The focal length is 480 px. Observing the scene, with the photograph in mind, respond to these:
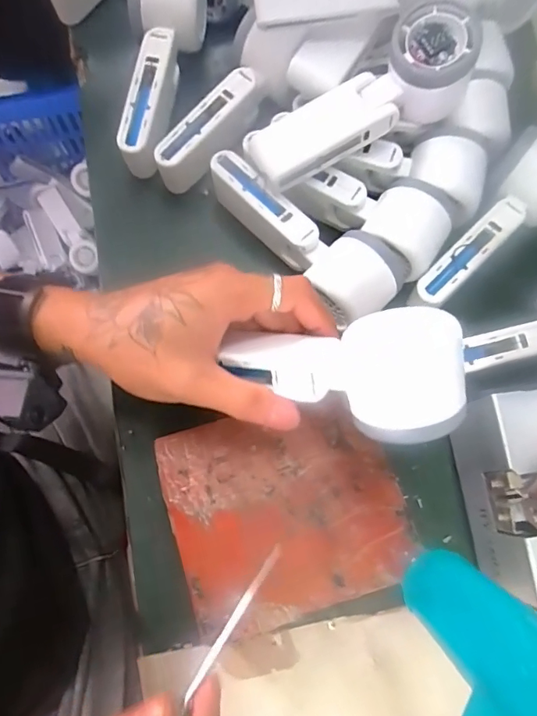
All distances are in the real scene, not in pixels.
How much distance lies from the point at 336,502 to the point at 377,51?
34.3 cm

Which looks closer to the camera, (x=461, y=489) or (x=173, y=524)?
(x=173, y=524)

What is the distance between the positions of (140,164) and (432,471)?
0.321 meters

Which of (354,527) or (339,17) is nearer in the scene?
(354,527)

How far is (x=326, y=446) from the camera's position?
31.2cm

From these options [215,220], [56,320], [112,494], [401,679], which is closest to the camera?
[56,320]

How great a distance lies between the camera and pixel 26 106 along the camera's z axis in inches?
30.57

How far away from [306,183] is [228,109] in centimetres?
8.6

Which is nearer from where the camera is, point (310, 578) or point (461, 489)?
point (310, 578)

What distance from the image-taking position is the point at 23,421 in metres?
0.271

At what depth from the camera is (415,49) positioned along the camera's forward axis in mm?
329

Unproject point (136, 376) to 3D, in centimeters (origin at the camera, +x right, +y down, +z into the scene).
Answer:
(-7.4, 1.1, 27.0)

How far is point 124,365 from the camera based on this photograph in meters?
0.268

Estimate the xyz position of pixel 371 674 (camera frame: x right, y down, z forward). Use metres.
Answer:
(0.069, 0.211, 0.310)

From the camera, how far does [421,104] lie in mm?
360

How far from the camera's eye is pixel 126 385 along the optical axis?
0.277 m

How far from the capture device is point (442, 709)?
0.302m

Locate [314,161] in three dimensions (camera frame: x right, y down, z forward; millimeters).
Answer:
(32, -138, 347)

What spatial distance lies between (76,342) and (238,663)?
230 millimetres

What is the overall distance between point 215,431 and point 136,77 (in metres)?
0.268

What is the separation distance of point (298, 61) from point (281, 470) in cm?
28.5

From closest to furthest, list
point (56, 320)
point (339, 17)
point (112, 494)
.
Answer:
point (56, 320), point (339, 17), point (112, 494)

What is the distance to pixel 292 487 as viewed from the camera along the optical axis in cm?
30.5
